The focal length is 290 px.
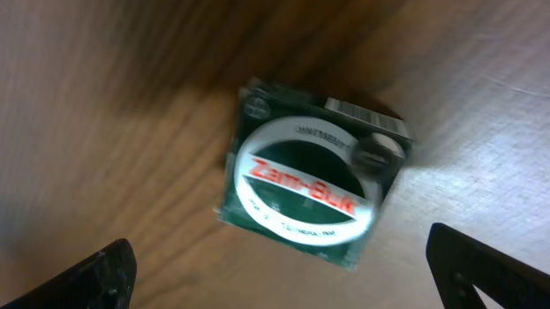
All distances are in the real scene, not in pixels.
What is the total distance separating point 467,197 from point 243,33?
0.384 feet

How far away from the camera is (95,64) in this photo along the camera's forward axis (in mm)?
149

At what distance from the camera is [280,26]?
11.5cm

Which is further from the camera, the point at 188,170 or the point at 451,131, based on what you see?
the point at 188,170

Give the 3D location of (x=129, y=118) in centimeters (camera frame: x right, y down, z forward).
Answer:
(-8.0, -2.0, 15.6)

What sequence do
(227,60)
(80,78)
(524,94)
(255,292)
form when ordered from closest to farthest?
(524,94) < (227,60) < (80,78) < (255,292)

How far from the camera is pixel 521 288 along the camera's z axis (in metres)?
0.062

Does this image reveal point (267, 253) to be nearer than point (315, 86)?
No

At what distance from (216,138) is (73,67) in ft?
0.295

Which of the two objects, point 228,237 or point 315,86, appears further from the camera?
point 228,237

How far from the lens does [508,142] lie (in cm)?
10.8

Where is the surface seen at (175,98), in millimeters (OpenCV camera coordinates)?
(-50, -28, 142)

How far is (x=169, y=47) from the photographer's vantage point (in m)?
0.132

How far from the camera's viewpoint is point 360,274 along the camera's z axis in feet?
0.496

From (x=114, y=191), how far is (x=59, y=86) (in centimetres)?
6.9

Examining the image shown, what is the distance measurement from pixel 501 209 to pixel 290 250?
0.099 metres

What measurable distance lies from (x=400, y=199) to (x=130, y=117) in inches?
5.67

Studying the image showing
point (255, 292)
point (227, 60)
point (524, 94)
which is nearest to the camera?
point (524, 94)

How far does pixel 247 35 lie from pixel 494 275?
0.114 metres

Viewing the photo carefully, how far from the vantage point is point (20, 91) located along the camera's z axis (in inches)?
6.79

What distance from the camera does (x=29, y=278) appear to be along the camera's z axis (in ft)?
0.868

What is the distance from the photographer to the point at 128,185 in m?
0.177

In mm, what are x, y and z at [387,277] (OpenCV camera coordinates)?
(58, 63, 147)
